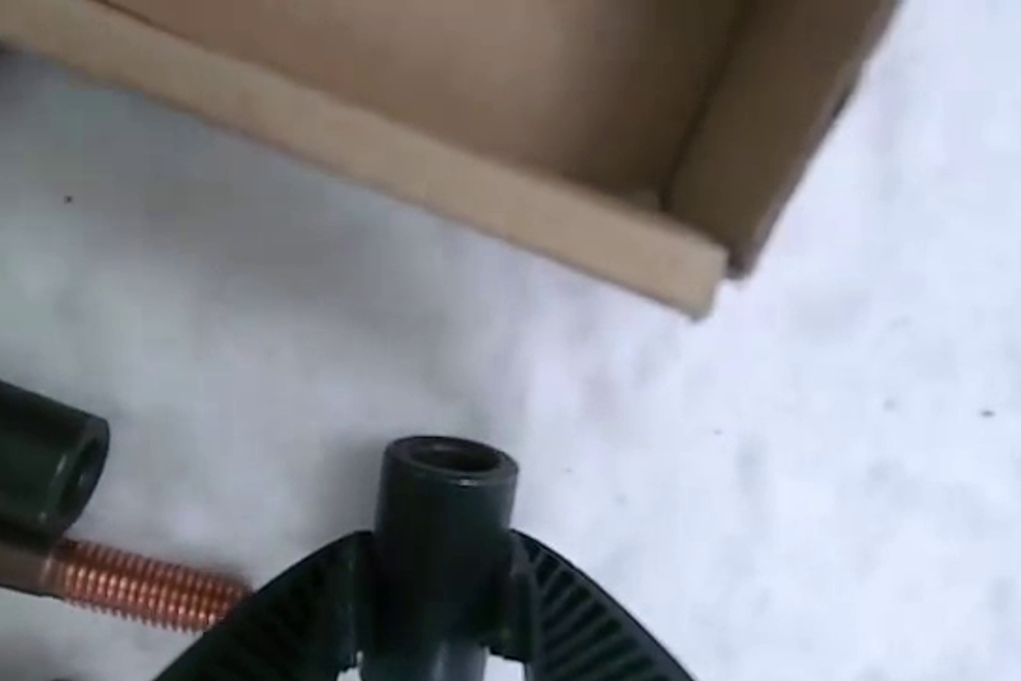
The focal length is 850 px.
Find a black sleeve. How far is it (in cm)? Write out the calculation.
Location: (444, 516)
Opposite edges: (377, 564), (513, 588)
Span in pixels = sqrt((513 - 377)^2 + (588 - 564)^2) = 138 px
True span ≈ 1.9 cm
Distance from the camera = focal length * true span / span in pixels = 850 * 1.9 / 138 = 11.7 cm
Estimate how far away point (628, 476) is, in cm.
12.4
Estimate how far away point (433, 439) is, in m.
0.120
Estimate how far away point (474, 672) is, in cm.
12.1
